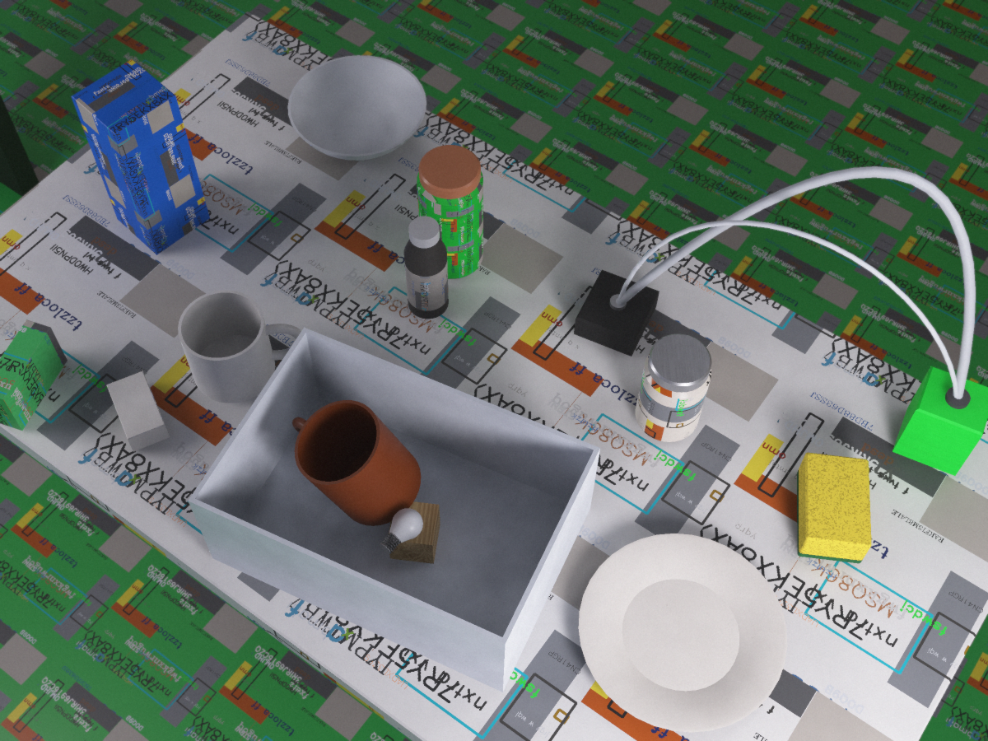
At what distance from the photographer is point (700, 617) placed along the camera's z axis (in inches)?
45.58

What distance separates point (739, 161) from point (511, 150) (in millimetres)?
475

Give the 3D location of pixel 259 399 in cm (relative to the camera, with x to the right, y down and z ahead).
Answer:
(-21.1, 2.6, 114.2)

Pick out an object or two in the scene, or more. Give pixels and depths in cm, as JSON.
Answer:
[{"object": "bottle", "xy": [426, 269], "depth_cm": 126.5}]

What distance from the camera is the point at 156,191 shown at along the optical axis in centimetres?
131.5

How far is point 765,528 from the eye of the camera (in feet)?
3.973

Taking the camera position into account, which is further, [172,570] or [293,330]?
[172,570]

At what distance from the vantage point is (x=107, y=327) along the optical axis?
1.328m

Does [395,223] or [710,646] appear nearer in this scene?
[710,646]

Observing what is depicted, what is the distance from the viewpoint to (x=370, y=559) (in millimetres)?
1186

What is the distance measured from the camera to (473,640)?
104.9cm

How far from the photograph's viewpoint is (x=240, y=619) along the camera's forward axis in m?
2.087

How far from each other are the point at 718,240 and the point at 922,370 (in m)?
0.466

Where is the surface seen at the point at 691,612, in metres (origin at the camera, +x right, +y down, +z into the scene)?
(0.181, 0.222, 1.160)

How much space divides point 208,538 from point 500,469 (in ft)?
0.929

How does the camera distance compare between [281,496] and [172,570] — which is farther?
[172,570]

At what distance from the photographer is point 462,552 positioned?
3.908 ft

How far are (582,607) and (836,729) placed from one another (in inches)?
9.62
